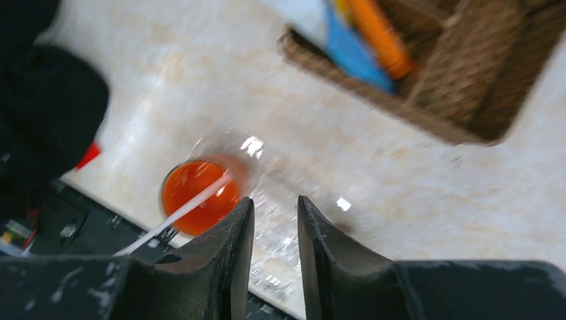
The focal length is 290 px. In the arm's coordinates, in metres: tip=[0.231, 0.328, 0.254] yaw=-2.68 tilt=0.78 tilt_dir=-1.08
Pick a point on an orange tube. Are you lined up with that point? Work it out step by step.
Orange tube: at (372, 23)
Spot straight below the gripper: (282, 161)
Offset right in the image ≈ 0.095 m
Offset up in the image ≈ 0.156 m
Image right, in the arm's axes = (cos(yaw), sin(yaw)) = (cos(-2.68), sin(-2.68)) = (-0.895, -0.445)
Image up, in the arm's axes = (-sin(yaw), cos(yaw)) = (0.445, -0.895)
Move = offset right × image right + offset up × image up = 0.095 × (-0.895, -0.445) + 0.156 × (0.445, -0.895) = (-0.016, -0.182) m
Goal = tip + move = (0.231, 0.328) + (-0.016, -0.182) = (0.215, 0.146) m
Distance to move = √((-0.016)² + (-0.182)²) = 0.183 m
Lined up (within 0.02 m)? 0.183 ≥ 0.02, so no
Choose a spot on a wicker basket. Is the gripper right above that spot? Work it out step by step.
Wicker basket: at (480, 43)
Spot straight below the gripper: (282, 161)
Offset right in the image ≈ 0.252 m
Offset up in the image ≈ 0.156 m
Image right, in the arm's axes = (cos(yaw), sin(yaw)) = (cos(-2.68), sin(-2.68)) = (-0.895, -0.445)
Image up, in the arm's axes = (-sin(yaw), cos(yaw)) = (0.445, -0.895)
Move = offset right × image right + offset up × image up = 0.252 × (-0.895, -0.445) + 0.156 × (0.445, -0.895) = (-0.156, -0.252) m
Goal = tip + move = (0.231, 0.328) + (-0.156, -0.252) = (0.075, 0.076) m
Distance to move = √((-0.156)² + (-0.252)²) = 0.296 m
Lined up (within 0.02 m)? 0.296 ≥ 0.02, so no
